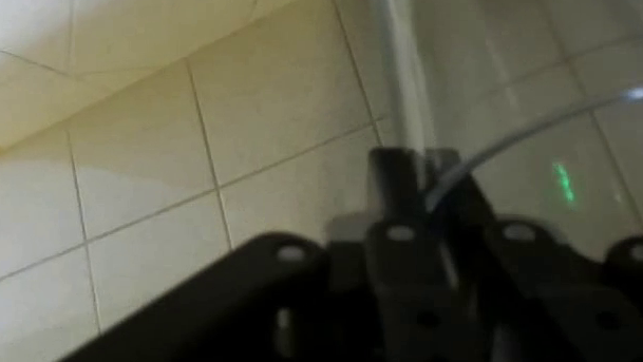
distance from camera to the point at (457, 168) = 156mm
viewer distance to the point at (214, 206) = 474mm
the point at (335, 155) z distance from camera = 444mm
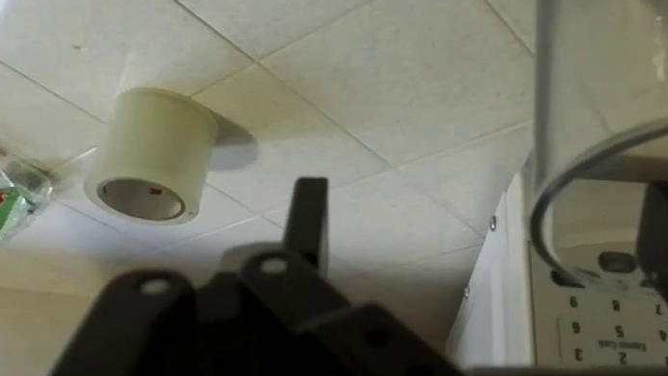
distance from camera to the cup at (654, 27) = 150mm
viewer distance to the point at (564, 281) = 320mm
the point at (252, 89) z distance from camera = 351mm
